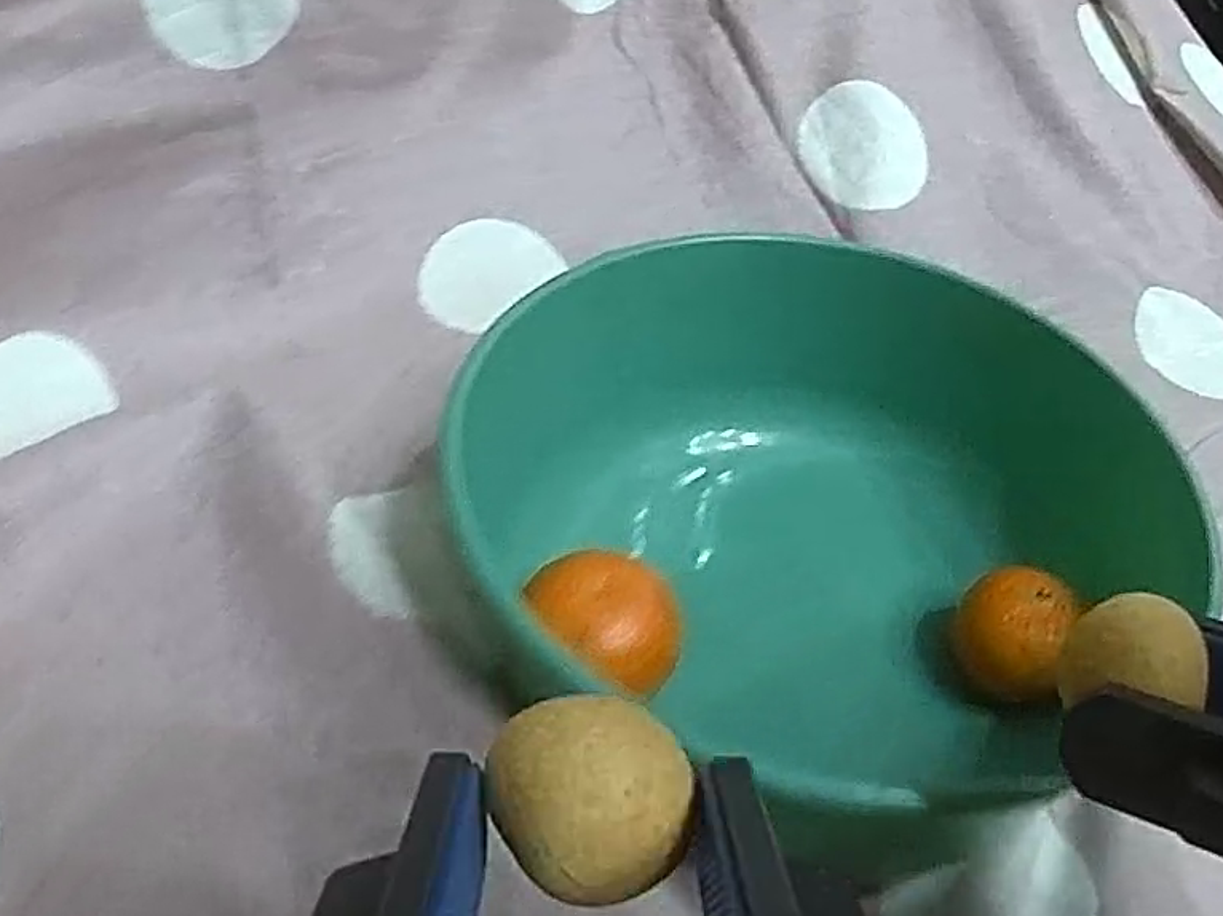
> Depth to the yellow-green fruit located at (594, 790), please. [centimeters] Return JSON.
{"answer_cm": 11.2}
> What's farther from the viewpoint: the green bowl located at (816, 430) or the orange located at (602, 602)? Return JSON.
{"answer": "green bowl"}
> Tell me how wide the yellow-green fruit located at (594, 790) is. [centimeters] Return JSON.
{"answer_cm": 2.4}
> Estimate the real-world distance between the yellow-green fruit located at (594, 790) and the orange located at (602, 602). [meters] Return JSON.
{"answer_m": 0.141}
